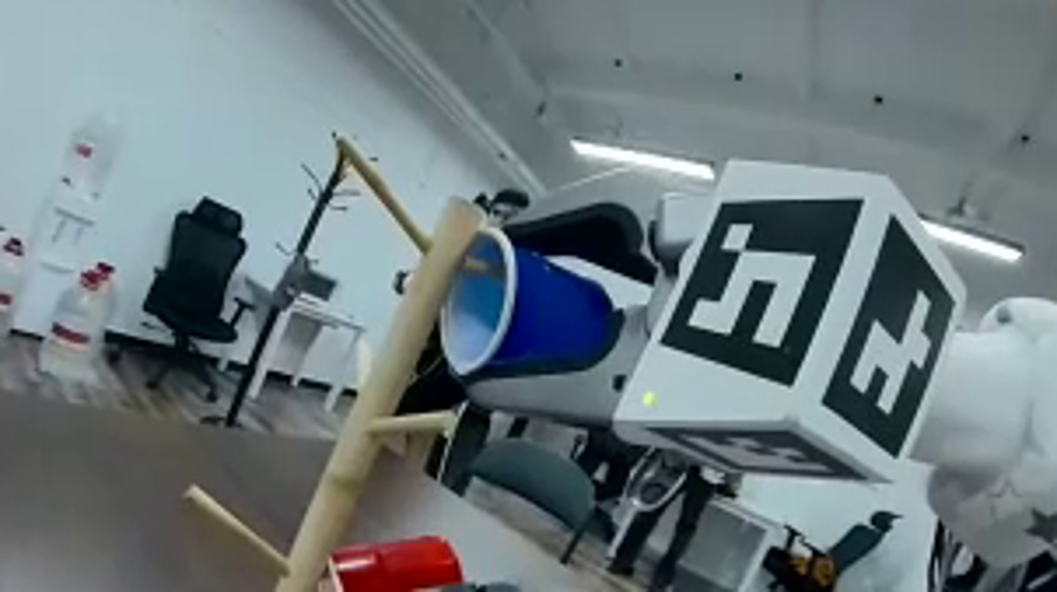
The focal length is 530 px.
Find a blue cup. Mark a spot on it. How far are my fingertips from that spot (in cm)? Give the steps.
Where the fingertips would meet: at (499, 571), depth ≈ 11.0 cm
Blue cup: at (512, 310), depth ≈ 23.2 cm
Ahead = object depth - fingertip depth = 23.2 - 11.0 = 12.2 cm
Right of the fingertips ≈ 1.4 cm
Down from the fingertips ≈ -6.1 cm
Total distance = sqrt(ahead^2 + right^2 + down^2) = sqrt(12.2^2 + 1.4^2 + (-6.1)^2) = 13.7 cm
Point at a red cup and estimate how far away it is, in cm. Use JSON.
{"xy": [365, 572], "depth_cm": 26.1}
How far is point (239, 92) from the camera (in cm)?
303.7
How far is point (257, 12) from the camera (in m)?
2.928
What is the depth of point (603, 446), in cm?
390.9
